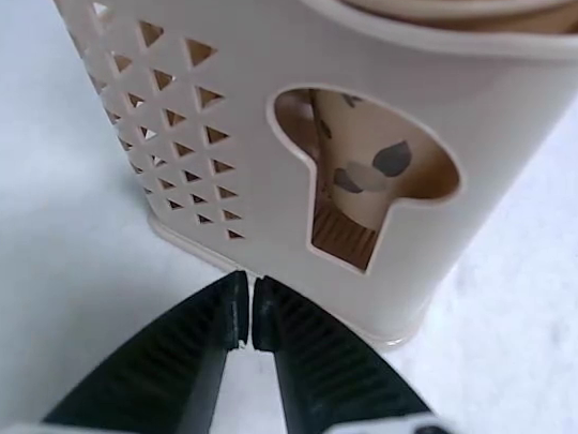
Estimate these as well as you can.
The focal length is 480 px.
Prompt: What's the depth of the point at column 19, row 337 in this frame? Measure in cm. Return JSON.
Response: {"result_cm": 21.2}

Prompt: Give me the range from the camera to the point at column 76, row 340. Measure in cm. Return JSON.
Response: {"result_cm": 21.2}

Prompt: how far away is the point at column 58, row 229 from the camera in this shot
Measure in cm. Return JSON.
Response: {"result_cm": 24.2}

